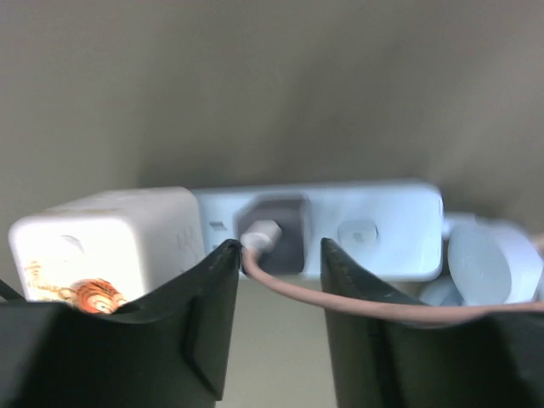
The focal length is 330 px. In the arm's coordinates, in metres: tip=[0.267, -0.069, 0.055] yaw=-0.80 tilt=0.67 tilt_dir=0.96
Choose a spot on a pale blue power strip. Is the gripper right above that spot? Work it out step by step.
Pale blue power strip: at (374, 229)
Spot straight below the gripper: (278, 247)
Error right in the picture ≈ 0.043 m
Error up in the picture ≈ 0.004 m
Picture right, in the arm's axes = (cos(yaw), sin(yaw)) = (cos(-0.80), sin(-0.80)) = (0.697, -0.717)
Picture up, in the arm's axes = (-sin(yaw), cos(yaw)) = (0.717, 0.697)
Move = error right × picture right + error up × picture up = 0.043 × (0.697, -0.717) + 0.004 × (0.717, 0.697) = (0.033, -0.028) m
Goal = tip + move = (0.267, -0.069) + (0.033, -0.028) = (0.300, -0.097) m
Distance to move = √(0.033² + (-0.028)²) = 0.043 m
Lined up (within 0.02 m)? 0.043 ≥ 0.02, so no
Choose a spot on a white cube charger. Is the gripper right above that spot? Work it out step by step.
White cube charger: at (110, 238)
Spot straight below the gripper: (278, 247)
Error right in the picture ≈ -0.053 m
Error up in the picture ≈ 0.014 m
Picture right, in the arm's axes = (cos(yaw), sin(yaw)) = (cos(-0.80), sin(-0.80)) = (0.697, -0.717)
Picture up, in the arm's axes = (-sin(yaw), cos(yaw)) = (0.717, 0.697)
Move = error right × picture right + error up × picture up = -0.053 × (0.697, -0.717) + 0.014 × (0.717, 0.697) = (-0.027, 0.048) m
Goal = tip + move = (0.267, -0.069) + (-0.027, 0.048) = (0.240, -0.021) m
Distance to move = √((-0.027)² + 0.048²) = 0.055 m
Lined up (within 0.02 m)? 0.055 ≥ 0.02, so no
